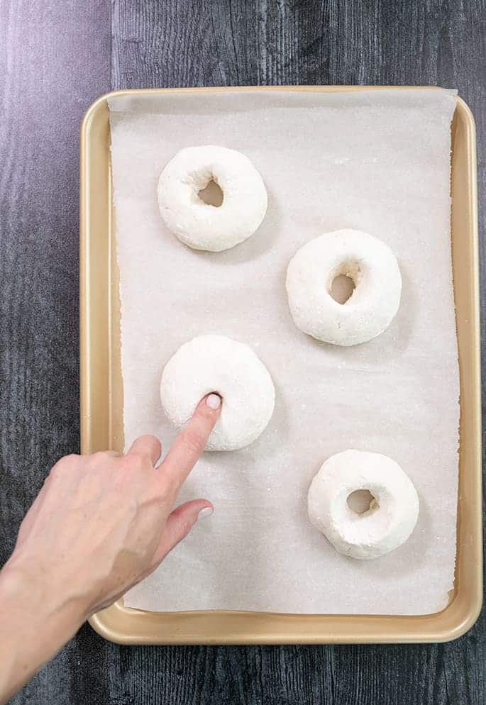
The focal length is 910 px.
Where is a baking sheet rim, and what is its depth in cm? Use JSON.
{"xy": [280, 622], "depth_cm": 54.0}
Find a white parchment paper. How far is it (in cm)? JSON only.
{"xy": [308, 376], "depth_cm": 55.3}
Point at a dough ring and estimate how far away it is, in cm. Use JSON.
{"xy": [363, 298], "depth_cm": 53.5}
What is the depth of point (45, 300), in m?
0.580
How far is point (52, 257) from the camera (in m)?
0.582
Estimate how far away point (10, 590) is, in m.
0.418
